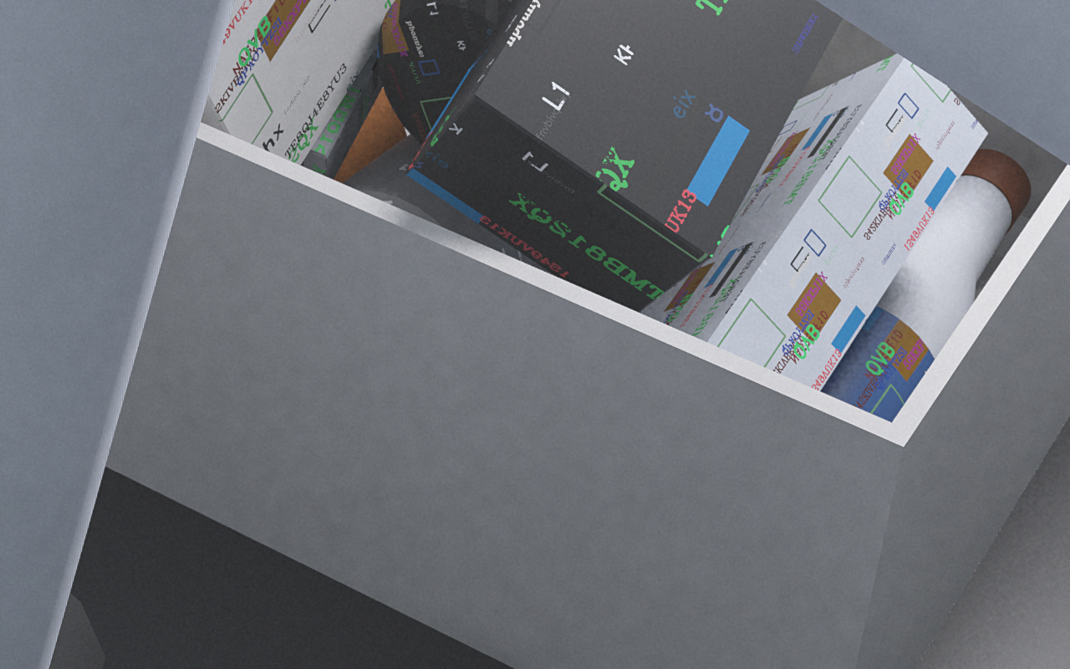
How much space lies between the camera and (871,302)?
82.3 cm

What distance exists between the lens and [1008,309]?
75.0 cm

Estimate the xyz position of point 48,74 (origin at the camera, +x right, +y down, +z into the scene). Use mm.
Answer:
(-83, -44, 445)

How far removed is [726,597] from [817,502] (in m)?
0.060

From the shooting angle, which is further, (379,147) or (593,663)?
(379,147)

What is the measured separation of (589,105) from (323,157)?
0.130 meters

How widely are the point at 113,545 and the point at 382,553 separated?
0.096 metres

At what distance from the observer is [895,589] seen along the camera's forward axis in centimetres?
76.6

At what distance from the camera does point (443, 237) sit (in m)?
0.742

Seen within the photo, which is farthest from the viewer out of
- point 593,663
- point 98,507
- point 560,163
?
point 98,507

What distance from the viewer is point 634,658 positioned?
81.1 cm

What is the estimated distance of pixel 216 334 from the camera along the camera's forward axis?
2.694 ft

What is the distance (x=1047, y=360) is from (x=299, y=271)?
246 mm

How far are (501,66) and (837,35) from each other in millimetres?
301

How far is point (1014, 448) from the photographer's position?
0.859 m

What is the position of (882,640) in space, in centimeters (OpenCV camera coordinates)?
(10.3, 9.1, 78.0)

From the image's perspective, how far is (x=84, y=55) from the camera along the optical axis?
44.5 cm

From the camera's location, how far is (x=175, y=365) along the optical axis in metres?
0.843

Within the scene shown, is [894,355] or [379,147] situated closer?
[894,355]

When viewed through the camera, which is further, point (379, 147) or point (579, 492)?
point (379, 147)

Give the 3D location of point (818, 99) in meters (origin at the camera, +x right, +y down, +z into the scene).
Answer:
(0.096, -0.080, 0.890)

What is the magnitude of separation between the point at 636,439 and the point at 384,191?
0.144 meters

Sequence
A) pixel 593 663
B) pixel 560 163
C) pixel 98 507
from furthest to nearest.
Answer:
1. pixel 98 507
2. pixel 593 663
3. pixel 560 163
